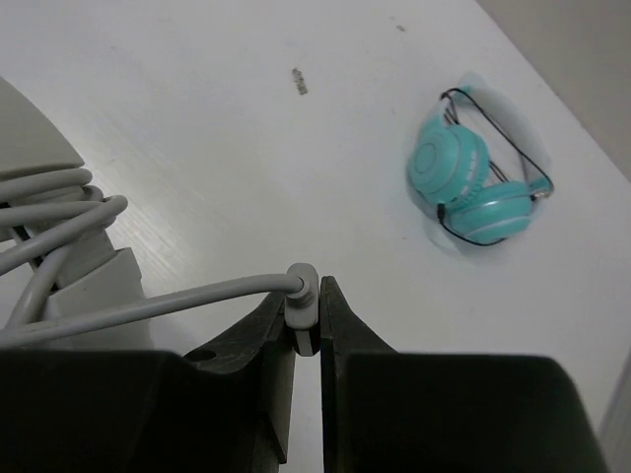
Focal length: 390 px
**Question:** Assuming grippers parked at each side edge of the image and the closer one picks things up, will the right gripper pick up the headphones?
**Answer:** yes

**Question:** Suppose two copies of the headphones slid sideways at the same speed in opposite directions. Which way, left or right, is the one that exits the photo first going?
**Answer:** right

